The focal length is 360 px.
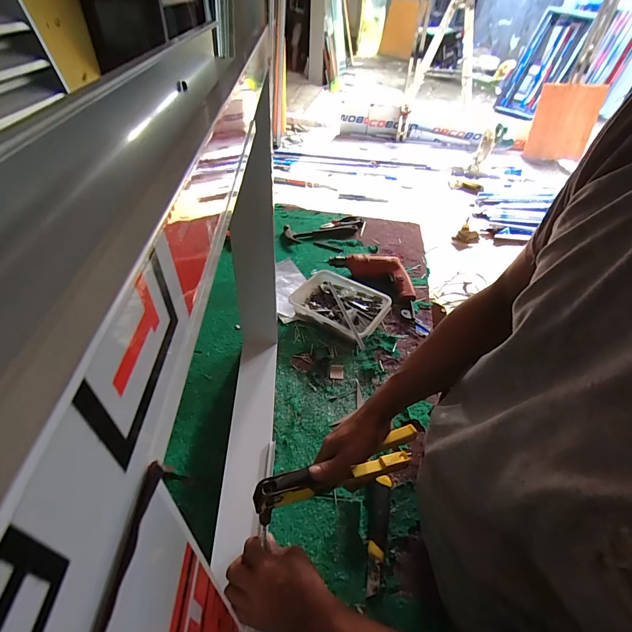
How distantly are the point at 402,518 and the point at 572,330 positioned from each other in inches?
19.01

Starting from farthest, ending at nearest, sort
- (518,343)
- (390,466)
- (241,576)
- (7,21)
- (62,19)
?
(62,19) > (7,21) > (390,466) > (241,576) > (518,343)

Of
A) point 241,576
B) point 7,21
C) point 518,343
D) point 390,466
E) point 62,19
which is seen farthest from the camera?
point 62,19

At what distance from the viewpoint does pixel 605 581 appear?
7.06 inches

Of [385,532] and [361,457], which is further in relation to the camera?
[385,532]

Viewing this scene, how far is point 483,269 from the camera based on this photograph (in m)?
2.364

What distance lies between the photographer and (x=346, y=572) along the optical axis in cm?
53.4

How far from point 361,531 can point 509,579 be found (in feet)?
1.007

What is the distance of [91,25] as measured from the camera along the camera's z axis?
128.3 centimetres

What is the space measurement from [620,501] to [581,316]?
0.104m

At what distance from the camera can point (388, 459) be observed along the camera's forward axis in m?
0.573

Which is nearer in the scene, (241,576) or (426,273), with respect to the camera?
(241,576)

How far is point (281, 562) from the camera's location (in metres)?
0.459

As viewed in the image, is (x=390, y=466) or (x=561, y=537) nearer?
(x=561, y=537)

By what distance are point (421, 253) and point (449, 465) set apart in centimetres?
93.0

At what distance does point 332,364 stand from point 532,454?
0.585m

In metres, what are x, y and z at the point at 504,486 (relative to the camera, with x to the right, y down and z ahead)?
(0.133, 0.120, 0.255)

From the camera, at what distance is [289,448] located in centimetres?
66.8

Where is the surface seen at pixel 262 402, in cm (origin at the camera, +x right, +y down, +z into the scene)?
(-11.1, 18.1, 75.5)

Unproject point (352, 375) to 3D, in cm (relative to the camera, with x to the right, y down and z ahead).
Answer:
(7.9, 13.0, 79.1)

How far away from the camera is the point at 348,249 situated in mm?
1172

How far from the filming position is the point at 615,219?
0.708 ft
